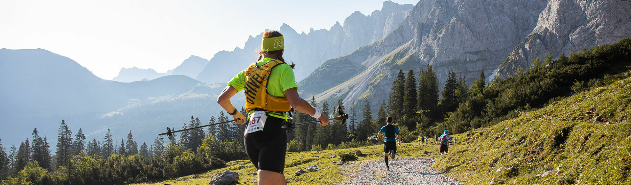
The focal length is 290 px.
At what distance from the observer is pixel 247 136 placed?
14.1ft

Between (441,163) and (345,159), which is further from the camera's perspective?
(345,159)

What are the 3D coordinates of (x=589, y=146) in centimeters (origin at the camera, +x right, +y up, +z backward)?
(729, -143, -773)

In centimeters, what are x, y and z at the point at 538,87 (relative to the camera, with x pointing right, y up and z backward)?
(2304, 47, -2991)

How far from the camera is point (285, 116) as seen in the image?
446 centimetres

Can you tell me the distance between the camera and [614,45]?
2753 centimetres

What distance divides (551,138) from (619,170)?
149 inches

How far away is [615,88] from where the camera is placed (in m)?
13.5

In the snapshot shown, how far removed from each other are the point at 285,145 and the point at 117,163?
3201 inches

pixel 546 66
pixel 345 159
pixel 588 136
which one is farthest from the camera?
pixel 546 66

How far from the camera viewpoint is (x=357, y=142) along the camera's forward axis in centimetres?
7381

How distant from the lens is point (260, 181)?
389 centimetres

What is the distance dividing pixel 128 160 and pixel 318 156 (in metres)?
62.3

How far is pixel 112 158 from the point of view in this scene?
253 feet

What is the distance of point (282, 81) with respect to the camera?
13.6 feet

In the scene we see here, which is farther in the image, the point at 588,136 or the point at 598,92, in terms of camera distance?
the point at 598,92

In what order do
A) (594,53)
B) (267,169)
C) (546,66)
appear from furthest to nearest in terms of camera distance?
1. (546,66)
2. (594,53)
3. (267,169)

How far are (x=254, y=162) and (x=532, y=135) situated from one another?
10.8 metres

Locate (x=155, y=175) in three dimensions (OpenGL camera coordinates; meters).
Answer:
(-29.41, -15.23, -53.31)

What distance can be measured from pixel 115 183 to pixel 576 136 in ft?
233

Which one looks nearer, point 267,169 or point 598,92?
point 267,169

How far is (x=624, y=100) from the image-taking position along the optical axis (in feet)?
34.4

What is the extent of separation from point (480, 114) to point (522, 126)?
3224 centimetres
